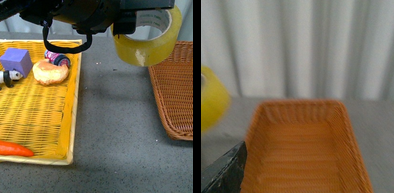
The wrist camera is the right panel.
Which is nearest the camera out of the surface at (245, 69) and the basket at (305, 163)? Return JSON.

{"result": "basket at (305, 163)"}

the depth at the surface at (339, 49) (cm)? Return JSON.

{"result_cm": 63.4}

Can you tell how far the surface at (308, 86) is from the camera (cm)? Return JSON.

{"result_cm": 67.9}

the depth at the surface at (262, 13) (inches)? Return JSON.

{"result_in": 22.4}

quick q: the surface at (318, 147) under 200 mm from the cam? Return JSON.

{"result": false}

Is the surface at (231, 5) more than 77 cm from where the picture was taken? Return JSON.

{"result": false}

